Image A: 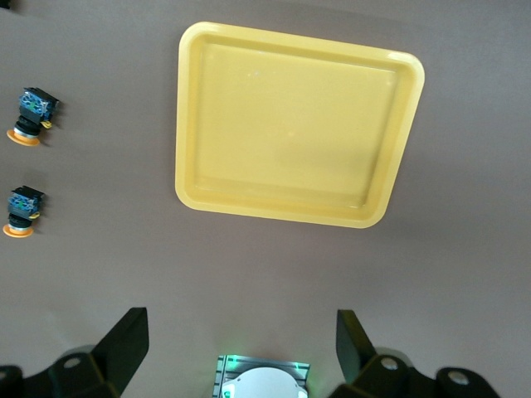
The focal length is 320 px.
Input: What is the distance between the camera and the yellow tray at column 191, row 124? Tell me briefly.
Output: Estimated at 46.6 centimetres.
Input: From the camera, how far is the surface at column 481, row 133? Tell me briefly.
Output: Looks like 49.2 centimetres.
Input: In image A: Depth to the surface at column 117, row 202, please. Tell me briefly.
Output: 53.0 centimetres from the camera.
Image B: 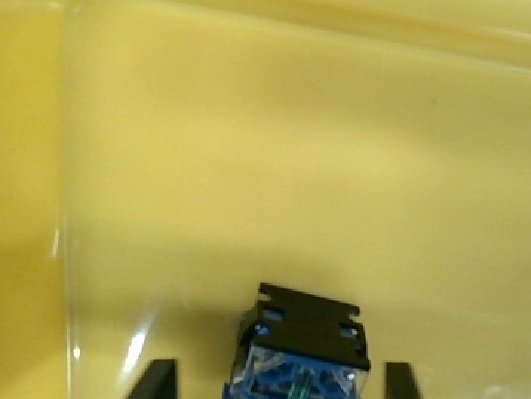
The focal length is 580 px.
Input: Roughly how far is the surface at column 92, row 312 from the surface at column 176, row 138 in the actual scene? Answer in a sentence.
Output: They're about 6.6 centimetres apart.
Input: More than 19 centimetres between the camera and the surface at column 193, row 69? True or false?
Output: False
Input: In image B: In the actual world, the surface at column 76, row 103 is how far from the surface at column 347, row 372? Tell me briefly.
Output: Best guess: 10.2 centimetres.
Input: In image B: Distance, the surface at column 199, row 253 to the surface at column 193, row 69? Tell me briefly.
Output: Around 5.5 centimetres.
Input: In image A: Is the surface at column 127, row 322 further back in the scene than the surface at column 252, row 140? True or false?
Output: False
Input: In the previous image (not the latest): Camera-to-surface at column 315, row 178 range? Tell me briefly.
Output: 51.7 centimetres, roughly.
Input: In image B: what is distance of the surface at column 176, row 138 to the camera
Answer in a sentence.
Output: Its depth is about 15.9 centimetres.
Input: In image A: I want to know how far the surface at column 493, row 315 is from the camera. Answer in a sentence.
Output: It's about 63.4 centimetres away.
